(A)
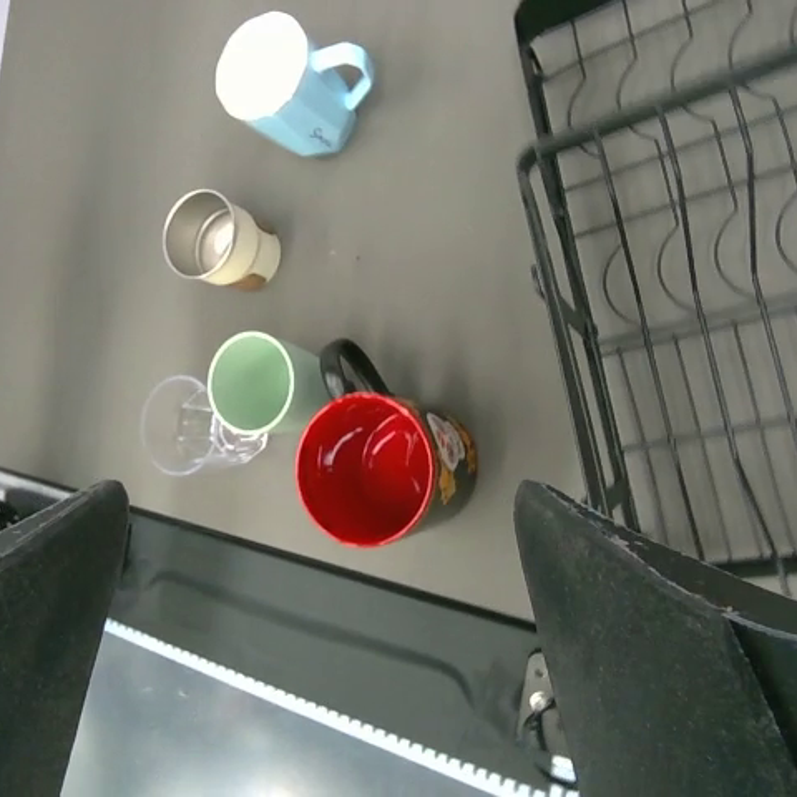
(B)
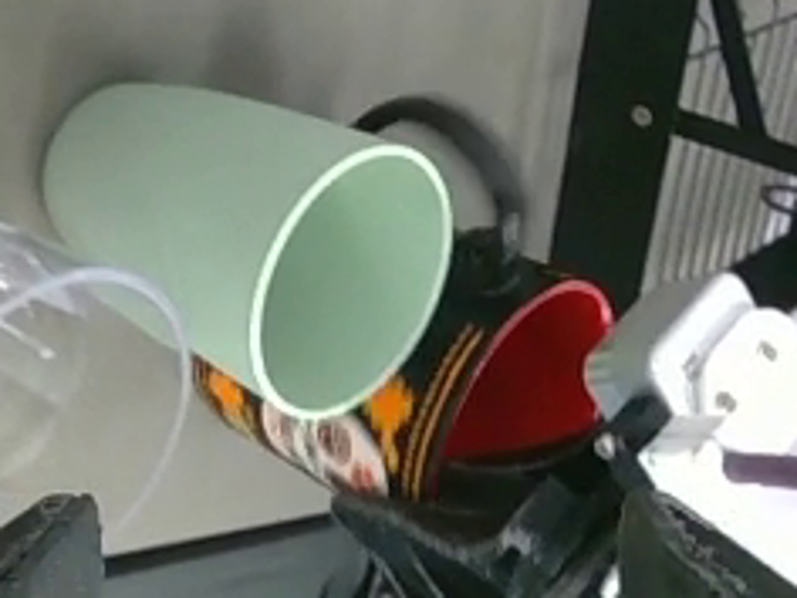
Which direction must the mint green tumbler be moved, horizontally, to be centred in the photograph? Right.
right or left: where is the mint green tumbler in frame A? Left.
